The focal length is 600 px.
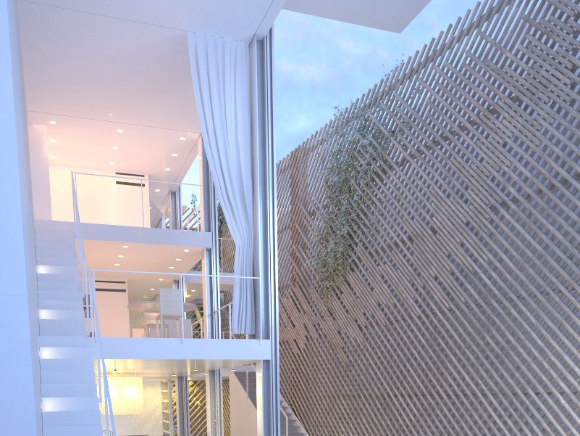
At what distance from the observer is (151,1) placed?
523cm

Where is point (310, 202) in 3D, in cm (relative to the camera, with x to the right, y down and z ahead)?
(26, -17, 825)

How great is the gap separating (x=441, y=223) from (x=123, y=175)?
416 centimetres

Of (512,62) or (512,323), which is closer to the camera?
(512,323)

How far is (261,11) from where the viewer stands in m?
5.38

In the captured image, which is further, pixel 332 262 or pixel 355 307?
pixel 332 262

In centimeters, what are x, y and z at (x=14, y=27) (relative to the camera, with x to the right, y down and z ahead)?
(-152, -96, 391)

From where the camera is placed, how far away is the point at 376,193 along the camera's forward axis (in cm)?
700

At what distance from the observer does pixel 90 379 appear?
162 inches

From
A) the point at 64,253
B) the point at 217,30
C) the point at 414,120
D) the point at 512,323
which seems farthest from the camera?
the point at 414,120

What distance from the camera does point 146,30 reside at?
5544 mm

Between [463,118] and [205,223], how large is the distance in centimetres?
280

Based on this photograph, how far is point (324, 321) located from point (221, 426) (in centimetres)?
191

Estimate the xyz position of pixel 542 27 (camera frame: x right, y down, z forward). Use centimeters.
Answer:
(186, -127, 542)

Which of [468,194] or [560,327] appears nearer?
[560,327]

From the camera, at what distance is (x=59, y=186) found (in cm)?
793

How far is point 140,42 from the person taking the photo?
568 centimetres

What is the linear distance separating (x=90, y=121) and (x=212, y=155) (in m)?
2.16

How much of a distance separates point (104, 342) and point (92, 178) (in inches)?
154

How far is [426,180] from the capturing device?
641cm

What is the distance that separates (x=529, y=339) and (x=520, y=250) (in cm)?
196

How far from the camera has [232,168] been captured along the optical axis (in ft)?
17.7

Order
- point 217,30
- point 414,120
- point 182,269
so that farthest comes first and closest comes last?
point 182,269, point 414,120, point 217,30
